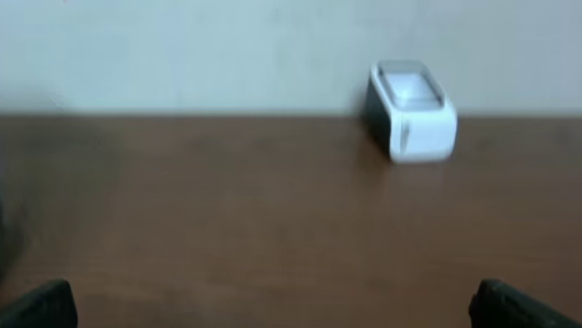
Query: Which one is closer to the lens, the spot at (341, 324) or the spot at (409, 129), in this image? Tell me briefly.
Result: Looks like the spot at (341, 324).
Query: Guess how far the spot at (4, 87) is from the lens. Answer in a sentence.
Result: It's about 56.2 cm away.
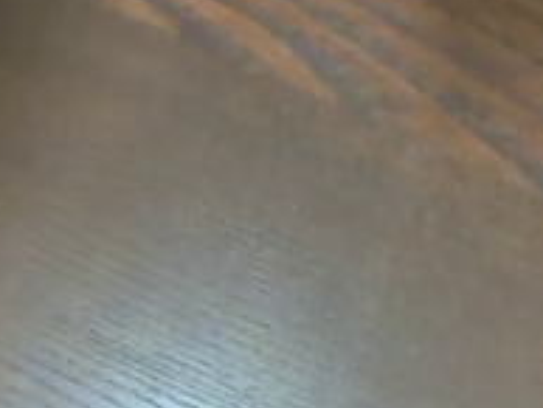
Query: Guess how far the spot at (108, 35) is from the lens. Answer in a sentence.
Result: It's about 32.5 cm away.
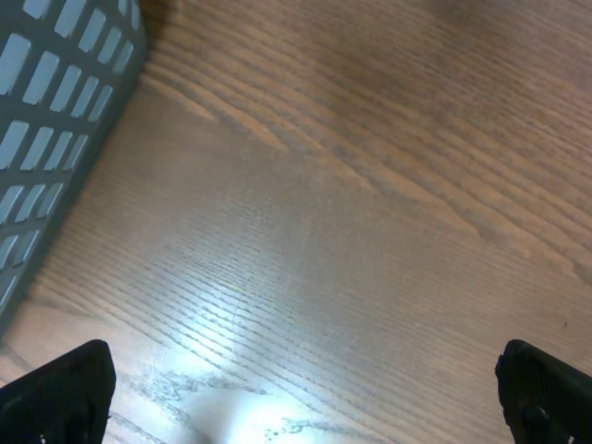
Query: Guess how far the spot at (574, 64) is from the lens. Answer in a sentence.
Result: It's about 30.2 cm away.
